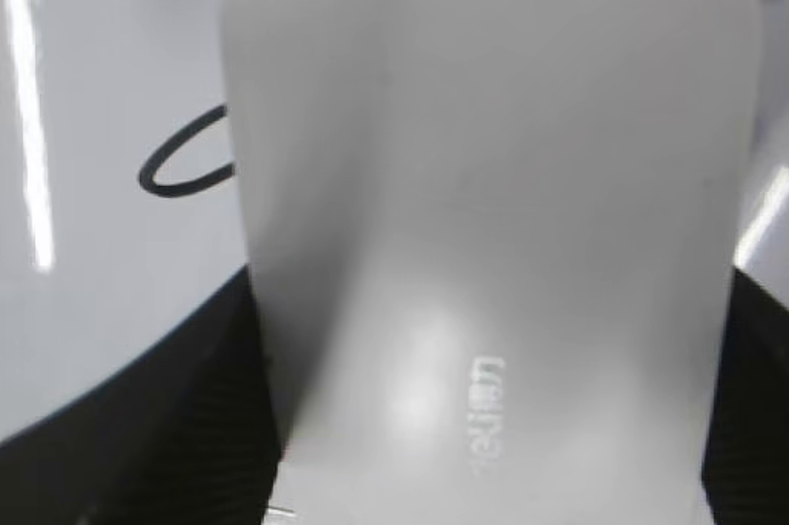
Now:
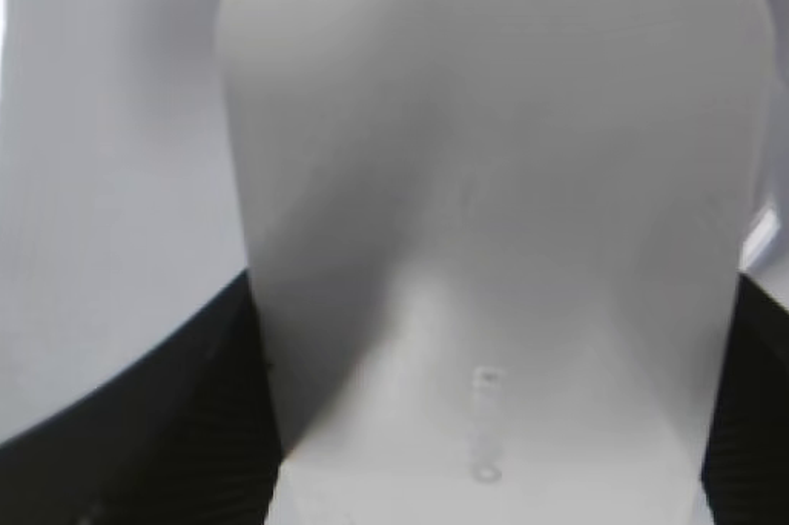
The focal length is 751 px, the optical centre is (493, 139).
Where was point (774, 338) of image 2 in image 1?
on the gripper
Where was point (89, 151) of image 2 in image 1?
out of view
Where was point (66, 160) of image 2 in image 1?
out of view
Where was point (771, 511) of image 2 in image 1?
on the gripper
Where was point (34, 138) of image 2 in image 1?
out of view
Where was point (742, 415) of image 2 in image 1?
on the gripper
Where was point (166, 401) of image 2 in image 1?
on the gripper
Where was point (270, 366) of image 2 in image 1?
on the gripper
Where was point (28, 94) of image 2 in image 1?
out of view
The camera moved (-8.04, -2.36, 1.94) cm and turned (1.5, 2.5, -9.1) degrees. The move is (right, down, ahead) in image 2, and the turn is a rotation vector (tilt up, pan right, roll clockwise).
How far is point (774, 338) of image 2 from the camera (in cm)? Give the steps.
Same point in image 1: it moves with the camera, so can't triangulate
Estimated depth ≈ 9.0 cm
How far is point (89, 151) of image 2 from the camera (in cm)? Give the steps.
Same point in image 1: out of view, so can't triangulate
Estimated depth ≈ 14.2 cm
